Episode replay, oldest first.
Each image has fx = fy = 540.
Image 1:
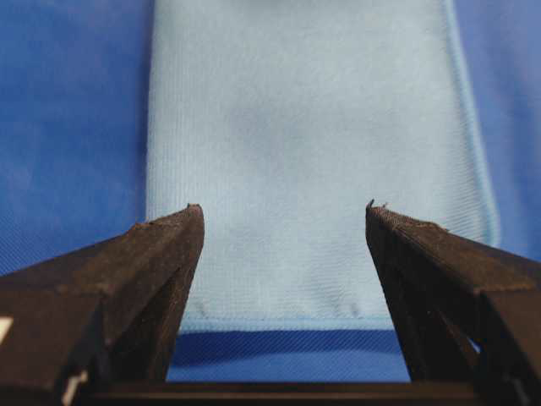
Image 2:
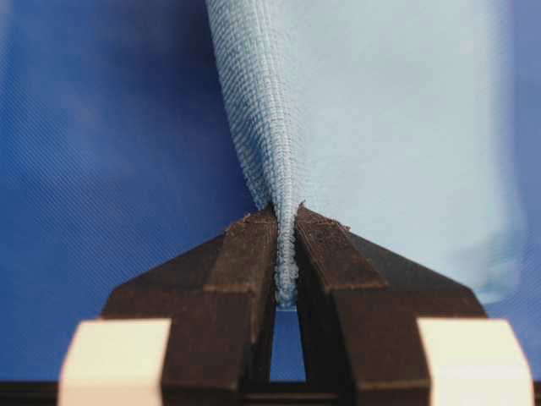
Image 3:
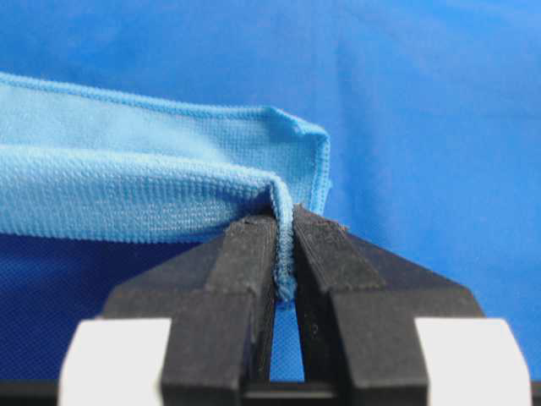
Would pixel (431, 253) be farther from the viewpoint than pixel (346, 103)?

no

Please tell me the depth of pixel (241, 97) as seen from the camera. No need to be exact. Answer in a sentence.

The depth is 25 cm.

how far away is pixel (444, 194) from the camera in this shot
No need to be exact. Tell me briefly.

Estimated at 24 cm.

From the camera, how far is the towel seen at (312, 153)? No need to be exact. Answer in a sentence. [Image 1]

It's roughly 24 cm from the lens.

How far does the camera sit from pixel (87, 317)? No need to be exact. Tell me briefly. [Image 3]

Estimated at 19 cm.

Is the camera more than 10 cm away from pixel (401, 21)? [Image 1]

yes

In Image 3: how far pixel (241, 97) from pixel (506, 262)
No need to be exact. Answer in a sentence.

They're about 14 cm apart.

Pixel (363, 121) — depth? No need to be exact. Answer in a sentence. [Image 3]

It's roughly 26 cm from the lens.

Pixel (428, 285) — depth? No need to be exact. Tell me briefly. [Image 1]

Around 11 cm.

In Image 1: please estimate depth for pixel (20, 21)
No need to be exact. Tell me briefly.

Roughly 28 cm.

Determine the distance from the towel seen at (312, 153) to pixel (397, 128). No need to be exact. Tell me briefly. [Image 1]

Looks like 4 cm.

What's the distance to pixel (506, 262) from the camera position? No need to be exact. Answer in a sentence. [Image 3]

Pixel (506, 262) sits about 23 cm away.

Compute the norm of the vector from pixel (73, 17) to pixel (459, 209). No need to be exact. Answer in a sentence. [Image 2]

That's roughly 19 cm.

